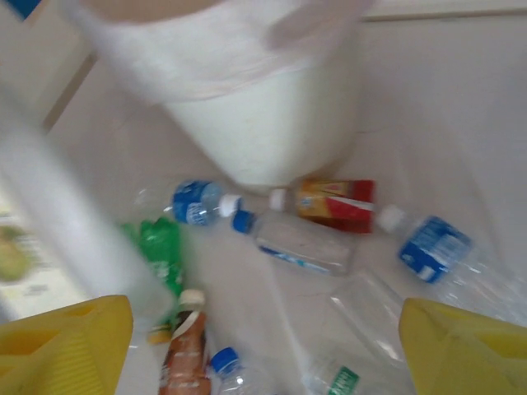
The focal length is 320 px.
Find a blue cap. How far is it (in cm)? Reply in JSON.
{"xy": [244, 218], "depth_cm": 42.4}
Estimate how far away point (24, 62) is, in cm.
70.4
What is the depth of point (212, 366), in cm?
36.1
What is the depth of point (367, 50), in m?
0.554
